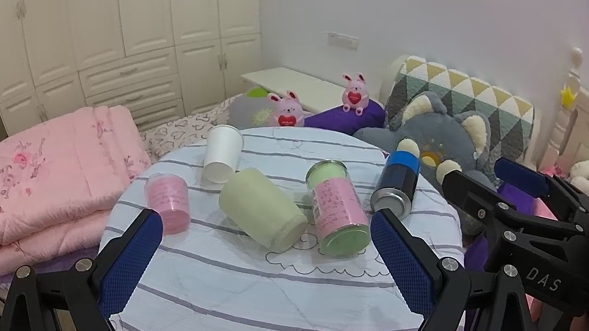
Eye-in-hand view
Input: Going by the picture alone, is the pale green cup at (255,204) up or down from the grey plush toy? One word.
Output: Down
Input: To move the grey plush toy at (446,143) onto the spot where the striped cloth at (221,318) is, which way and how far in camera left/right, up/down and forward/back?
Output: 667 millimeters left, 179 millimeters down and 481 millimeters back
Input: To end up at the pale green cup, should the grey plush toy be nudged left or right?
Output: Left
